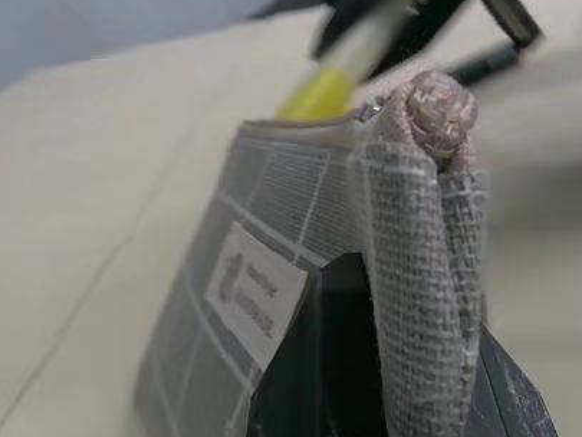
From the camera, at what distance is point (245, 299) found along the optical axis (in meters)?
0.165

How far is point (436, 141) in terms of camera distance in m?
0.064

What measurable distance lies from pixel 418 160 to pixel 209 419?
0.445 feet

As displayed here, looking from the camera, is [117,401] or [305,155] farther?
[117,401]

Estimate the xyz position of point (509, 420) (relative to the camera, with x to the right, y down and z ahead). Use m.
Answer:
(0.023, 0.022, 0.059)

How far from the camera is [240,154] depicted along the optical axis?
0.195m

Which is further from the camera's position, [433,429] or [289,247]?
[289,247]

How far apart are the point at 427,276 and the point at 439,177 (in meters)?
0.012

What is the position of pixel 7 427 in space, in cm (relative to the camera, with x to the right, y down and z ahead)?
(-12.7, 9.4, 25.8)

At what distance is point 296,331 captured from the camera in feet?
0.230

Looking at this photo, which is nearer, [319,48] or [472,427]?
[472,427]

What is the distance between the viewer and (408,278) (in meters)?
0.060

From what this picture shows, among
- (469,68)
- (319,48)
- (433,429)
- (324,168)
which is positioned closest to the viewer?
(433,429)

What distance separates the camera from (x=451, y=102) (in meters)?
0.068

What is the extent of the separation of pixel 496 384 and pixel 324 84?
0.175 m

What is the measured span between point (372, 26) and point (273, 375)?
190mm

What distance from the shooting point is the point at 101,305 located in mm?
317

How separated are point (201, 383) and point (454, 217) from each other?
14.0 cm

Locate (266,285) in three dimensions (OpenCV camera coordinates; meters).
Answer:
(-0.006, 0.018, 0.153)

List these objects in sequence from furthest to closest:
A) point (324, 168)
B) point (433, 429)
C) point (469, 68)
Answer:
point (469, 68) > point (324, 168) > point (433, 429)

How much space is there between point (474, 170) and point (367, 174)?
1.3cm

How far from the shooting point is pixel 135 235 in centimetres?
37.3

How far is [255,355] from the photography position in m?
0.149
